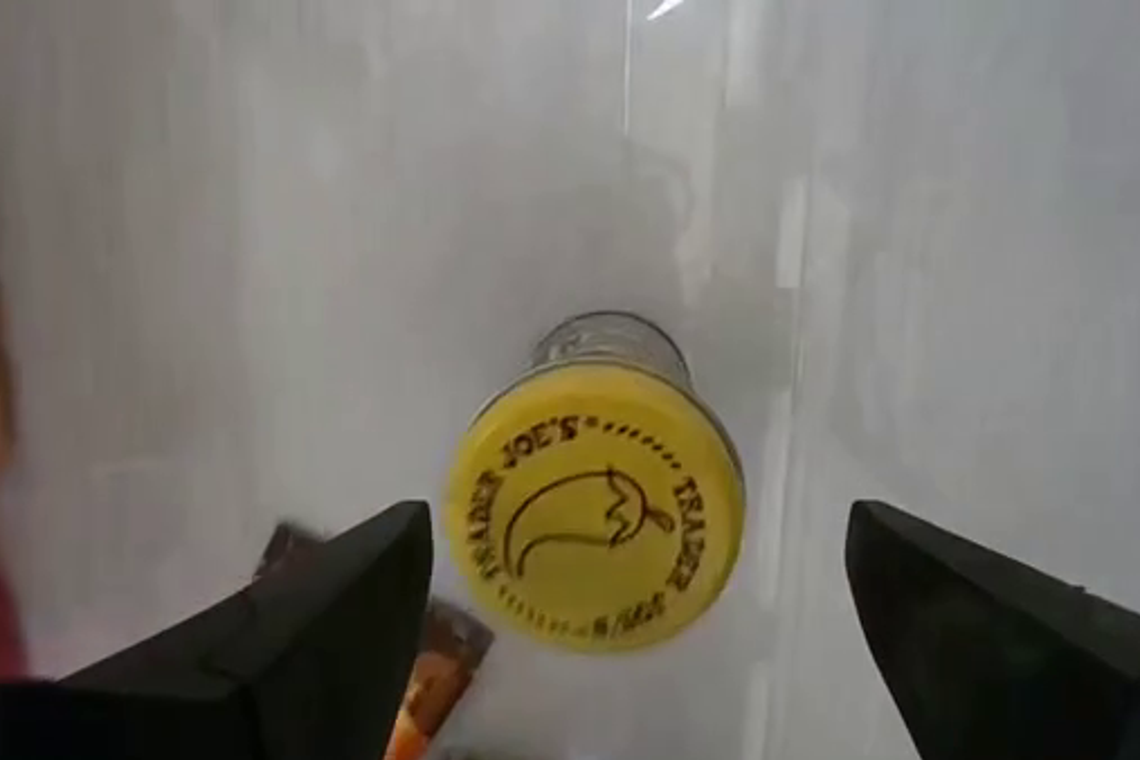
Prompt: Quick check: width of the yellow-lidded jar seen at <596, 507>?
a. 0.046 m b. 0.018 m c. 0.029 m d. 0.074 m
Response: a

